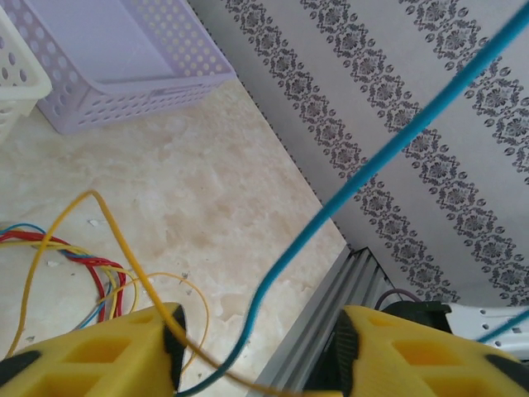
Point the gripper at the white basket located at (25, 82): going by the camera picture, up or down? up
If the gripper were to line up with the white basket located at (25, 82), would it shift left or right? left
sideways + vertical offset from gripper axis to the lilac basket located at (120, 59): left 18.7cm, then up 5.3cm
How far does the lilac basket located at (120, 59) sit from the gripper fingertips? roughly 43.9cm
